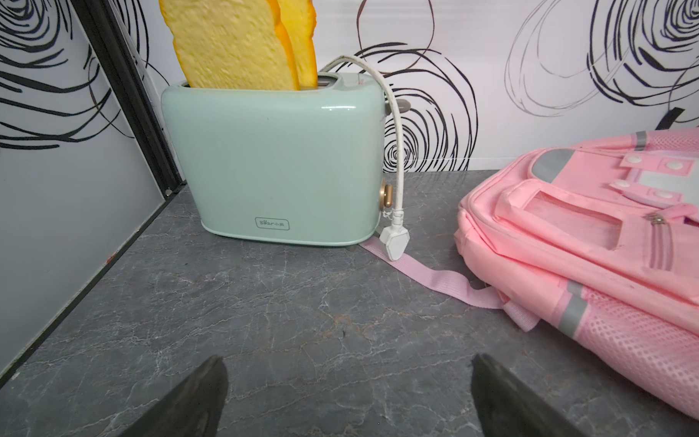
how much further back is pixel (453, 100) compared to pixel (154, 254)
Use a full sentence.
The depth of pixel (453, 100) exceeds that of pixel (154, 254) by 15.1 cm.
how much further back is pixel (568, 174) compared to pixel (555, 225)
Use a full sentence.
The depth of pixel (568, 174) exceeds that of pixel (555, 225) by 5.6 cm.
Say the depth of pixel (505, 210). Use a full sentence.
The z-distance from the camera to pixel (505, 210) is 24.6 cm.
In this photo, does pixel (332, 191) lie less than 11 cm from the point the shot was taken from? Answer yes or no.
no
